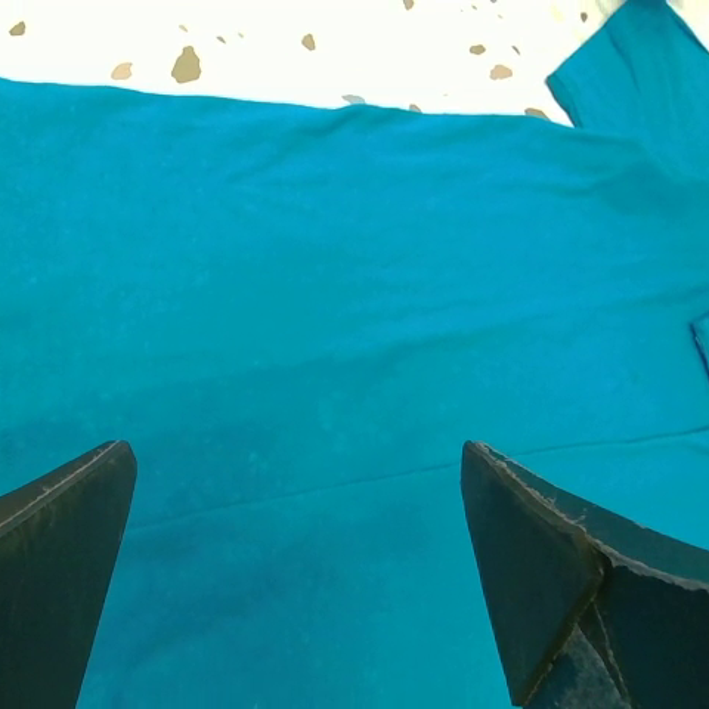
[request] How far forward of the tool tip is the fabric near (293, 299), along the tool axis? (Unit: meters) Return JSON.
[reply] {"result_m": 0.120}
